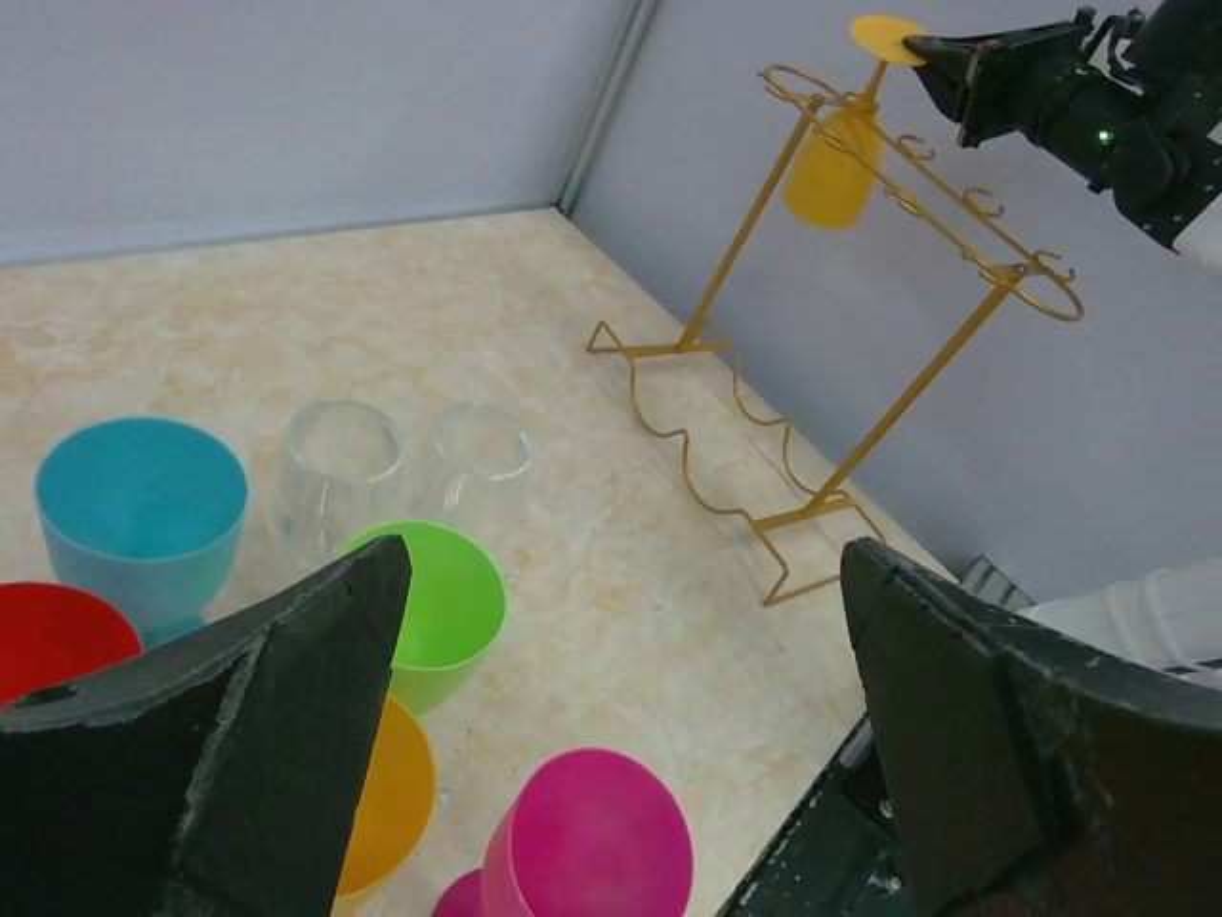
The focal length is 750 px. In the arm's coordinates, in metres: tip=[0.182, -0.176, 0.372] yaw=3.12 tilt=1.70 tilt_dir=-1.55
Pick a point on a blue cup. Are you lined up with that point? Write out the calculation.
Blue cup: at (142, 495)
Where the gripper would land if lowered vertically: below the picture
Gap right in the picture ≈ -0.176 m
Gap up in the picture ≈ 0.167 m
Picture right, in the arm's axes = (cos(yaw), sin(yaw)) = (cos(3.12), sin(3.12)) = (-1.000, 0.022)
Picture up, in the arm's axes = (-sin(yaw), cos(yaw)) = (-0.022, -1.000)
Move = gap right · picture right + gap up · picture up = -0.176 · (-1.000, 0.022) + 0.167 · (-0.022, -1.000) = (0.172, -0.171) m
New position = tip + move = (0.182, -0.176) + (0.172, -0.171) = (0.354, -0.347) m
Length of the move = √(0.172² + (-0.171)²) = 0.243 m
Lined up (within 0.02 m)? 0.243 ≥ 0.02, so no
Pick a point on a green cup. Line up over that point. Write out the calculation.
Green cup: at (455, 597)
Where the gripper would land if lowered vertically: below the picture
Gap right in the picture ≈ -0.010 m
Gap up in the picture ≈ 0.145 m
Picture right, in the arm's axes = (cos(yaw), sin(yaw)) = (cos(3.12), sin(3.12)) = (-1.000, 0.022)
Picture up, in the arm's axes = (-sin(yaw), cos(yaw)) = (-0.022, -1.000)
Move = gap right · picture right + gap up · picture up = -0.010 · (-1.000, 0.022) + 0.145 · (-0.022, -1.000) = (0.007, -0.145) m
New position = tip + move = (0.182, -0.176) + (0.007, -0.145) = (0.189, -0.321) m
Length of the move = √(0.007² + (-0.145)²) = 0.145 m
Lined up already (within 0.02 m)? 0.145 ≥ 0.02, so no
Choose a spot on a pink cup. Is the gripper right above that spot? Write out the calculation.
Pink cup: at (592, 841)
Where the gripper would land if lowered vertically: below the picture
Gap right in the picture ≈ 0.081 m
Gap up in the picture ≈ 0.044 m
Picture right, in the arm's axes = (cos(yaw), sin(yaw)) = (cos(3.12), sin(3.12)) = (-1.000, 0.022)
Picture up, in the arm's axes = (-sin(yaw), cos(yaw)) = (-0.022, -1.000)
Move = gap right · picture right + gap up · picture up = 0.081 · (-1.000, 0.022) + 0.044 · (-0.022, -1.000) = (-0.082, -0.042) m
New position = tip + move = (0.182, -0.176) + (-0.082, -0.042) = (0.100, -0.218) m
Length of the move = √((-0.082)² + (-0.042)²) = 0.092 m
Lined up (within 0.02 m)? 0.092 ≥ 0.02, so no
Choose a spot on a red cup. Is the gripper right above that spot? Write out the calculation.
Red cup: at (62, 635)
Where the gripper would land if lowered vertically: below the picture
Gap right in the picture ≈ -0.163 m
Gap up in the picture ≈ 0.073 m
Picture right, in the arm's axes = (cos(yaw), sin(yaw)) = (cos(3.12), sin(3.12)) = (-1.000, 0.022)
Picture up, in the arm's axes = (-sin(yaw), cos(yaw)) = (-0.022, -1.000)
Move = gap right · picture right + gap up · picture up = -0.163 · (-1.000, 0.022) + 0.073 · (-0.022, -1.000) = (0.161, -0.077) m
New position = tip + move = (0.182, -0.176) + (0.161, -0.077) = (0.343, -0.253) m
Length of the move = √(0.161² + (-0.077)²) = 0.178 m
Lined up (within 0.02 m)? 0.178 ≥ 0.02, so no
